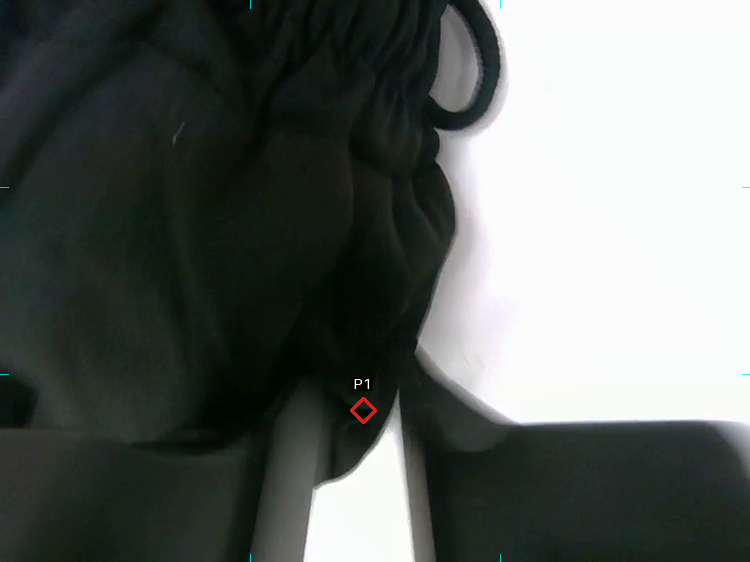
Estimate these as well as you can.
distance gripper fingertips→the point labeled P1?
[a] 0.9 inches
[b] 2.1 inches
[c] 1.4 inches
a
